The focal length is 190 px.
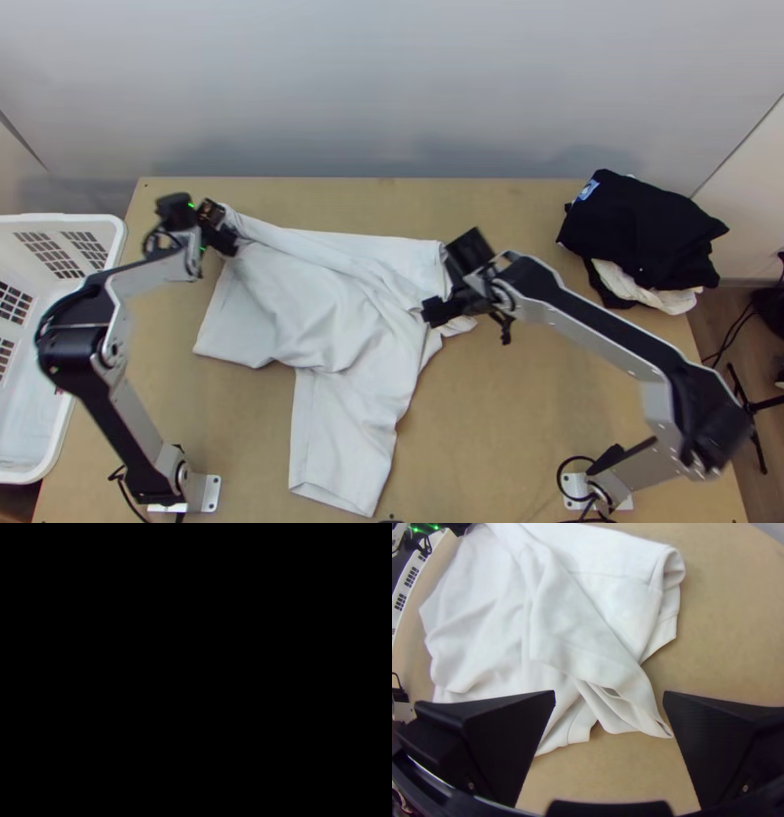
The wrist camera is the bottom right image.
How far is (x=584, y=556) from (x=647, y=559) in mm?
76

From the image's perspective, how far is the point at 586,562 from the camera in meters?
0.183

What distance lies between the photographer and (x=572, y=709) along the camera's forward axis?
0.192 metres

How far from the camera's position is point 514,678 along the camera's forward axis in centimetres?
21.3

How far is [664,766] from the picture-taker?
6.82 inches

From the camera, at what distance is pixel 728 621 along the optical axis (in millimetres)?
168

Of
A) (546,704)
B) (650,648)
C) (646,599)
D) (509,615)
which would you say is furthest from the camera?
(509,615)

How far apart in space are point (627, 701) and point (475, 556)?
1.189ft

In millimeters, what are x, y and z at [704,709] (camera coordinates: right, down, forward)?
(47, 18, 65)

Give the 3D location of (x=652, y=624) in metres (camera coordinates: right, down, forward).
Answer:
(0.061, -0.043, 0.167)

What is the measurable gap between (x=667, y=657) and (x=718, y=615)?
0.084 metres

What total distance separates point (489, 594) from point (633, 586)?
0.214 metres

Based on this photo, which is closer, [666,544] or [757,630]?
[757,630]

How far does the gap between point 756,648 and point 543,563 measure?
28.2 cm

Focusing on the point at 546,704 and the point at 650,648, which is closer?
the point at 546,704

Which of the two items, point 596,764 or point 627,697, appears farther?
point 596,764

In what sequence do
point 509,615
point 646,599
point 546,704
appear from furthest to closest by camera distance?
1. point 509,615
2. point 646,599
3. point 546,704

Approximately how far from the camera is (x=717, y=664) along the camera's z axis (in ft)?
0.555

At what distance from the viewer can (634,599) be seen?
0.508 ft

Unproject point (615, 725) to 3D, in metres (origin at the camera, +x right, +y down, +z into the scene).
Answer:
(0.025, 0.054, 0.176)

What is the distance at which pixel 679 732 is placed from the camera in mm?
89

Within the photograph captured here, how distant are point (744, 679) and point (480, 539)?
504mm

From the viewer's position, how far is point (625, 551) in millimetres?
162
